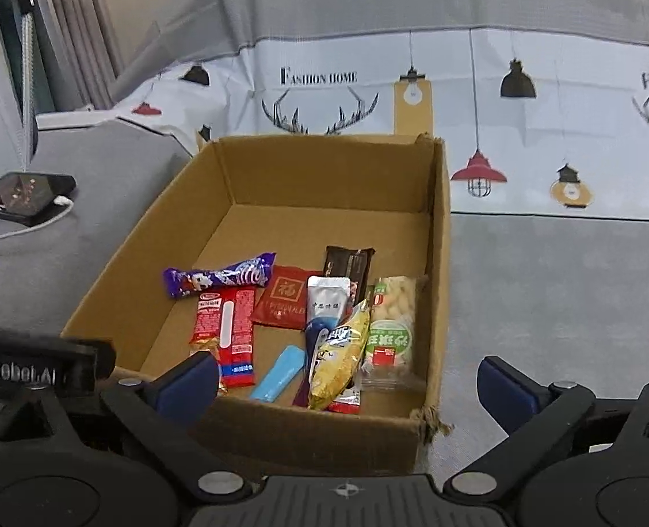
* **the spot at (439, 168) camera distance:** 0.424 m
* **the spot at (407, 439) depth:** 0.222 m
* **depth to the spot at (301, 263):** 0.475 m
